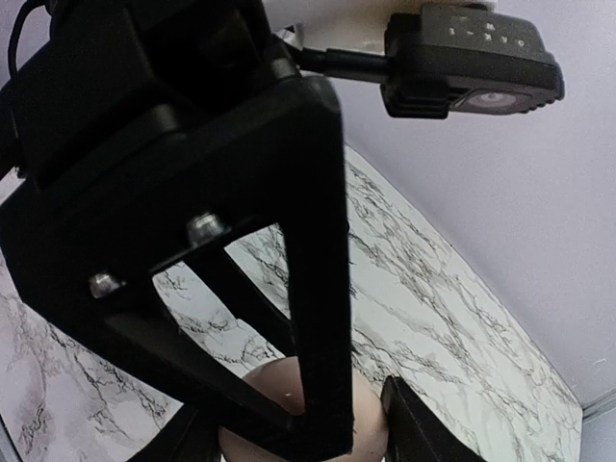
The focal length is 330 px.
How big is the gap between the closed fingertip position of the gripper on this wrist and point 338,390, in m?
0.04

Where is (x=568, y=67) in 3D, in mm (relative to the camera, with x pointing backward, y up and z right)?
(-409, 288, 482)

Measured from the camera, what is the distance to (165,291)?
290mm

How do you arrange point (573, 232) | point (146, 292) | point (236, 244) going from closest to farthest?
point (146, 292)
point (236, 244)
point (573, 232)

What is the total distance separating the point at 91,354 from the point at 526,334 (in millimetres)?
719

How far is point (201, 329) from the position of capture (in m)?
0.28

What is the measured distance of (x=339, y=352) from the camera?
61 mm

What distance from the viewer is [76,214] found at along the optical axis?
4.5 cm

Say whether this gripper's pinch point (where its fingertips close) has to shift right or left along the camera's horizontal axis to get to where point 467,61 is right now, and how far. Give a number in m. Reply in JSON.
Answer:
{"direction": "right", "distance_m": 0.040}

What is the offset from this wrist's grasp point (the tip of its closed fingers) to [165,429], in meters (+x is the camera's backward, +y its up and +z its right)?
(0.030, 0.004, -0.033)

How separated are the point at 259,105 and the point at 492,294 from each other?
67.4 centimetres

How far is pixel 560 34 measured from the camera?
396mm

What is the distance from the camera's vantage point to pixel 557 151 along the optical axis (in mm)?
466

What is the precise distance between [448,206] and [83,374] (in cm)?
66.1

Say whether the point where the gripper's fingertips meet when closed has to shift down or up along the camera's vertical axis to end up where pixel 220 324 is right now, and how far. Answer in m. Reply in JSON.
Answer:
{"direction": "down", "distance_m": 0.038}

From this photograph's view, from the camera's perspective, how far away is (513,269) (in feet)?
1.88

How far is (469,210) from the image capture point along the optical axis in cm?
60.8

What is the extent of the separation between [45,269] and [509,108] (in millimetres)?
133

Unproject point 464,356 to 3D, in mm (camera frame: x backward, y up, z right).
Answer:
(-416, -185, 238)

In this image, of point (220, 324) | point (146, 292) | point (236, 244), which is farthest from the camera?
point (236, 244)

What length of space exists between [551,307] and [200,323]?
65.5cm

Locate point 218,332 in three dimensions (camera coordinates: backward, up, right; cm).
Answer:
(-28.9, -9.5, -7.5)

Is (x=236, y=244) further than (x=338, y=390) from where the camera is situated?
Yes

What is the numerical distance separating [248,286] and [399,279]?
0.39 meters

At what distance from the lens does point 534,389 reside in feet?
1.44

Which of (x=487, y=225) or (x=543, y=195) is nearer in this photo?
(x=543, y=195)
